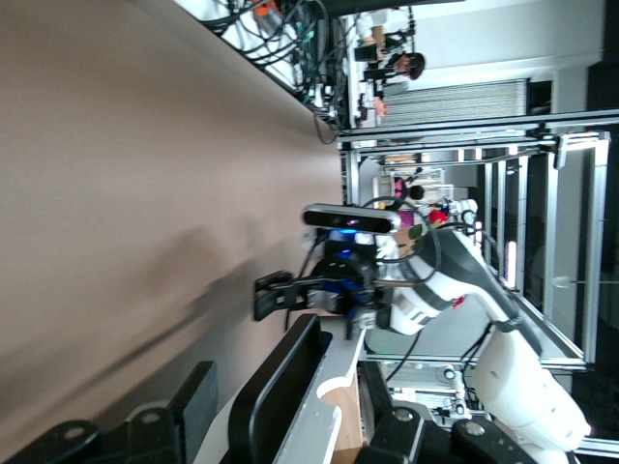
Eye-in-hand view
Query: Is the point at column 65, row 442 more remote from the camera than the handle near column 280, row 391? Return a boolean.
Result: false
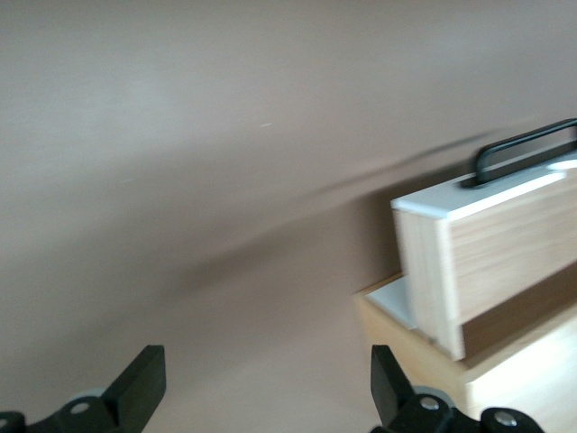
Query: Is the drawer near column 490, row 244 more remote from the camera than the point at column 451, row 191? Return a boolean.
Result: true
